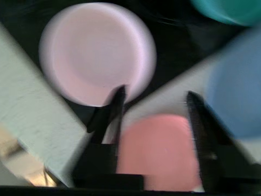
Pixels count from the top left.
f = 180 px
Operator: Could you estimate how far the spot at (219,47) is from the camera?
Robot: Approximately 293 mm.
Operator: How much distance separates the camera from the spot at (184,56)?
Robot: Approximately 289 mm.
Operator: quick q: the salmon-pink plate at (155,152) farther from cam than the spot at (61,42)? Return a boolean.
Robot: True
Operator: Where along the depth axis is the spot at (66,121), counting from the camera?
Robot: Approximately 317 mm.
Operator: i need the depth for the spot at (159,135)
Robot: Approximately 321 mm.
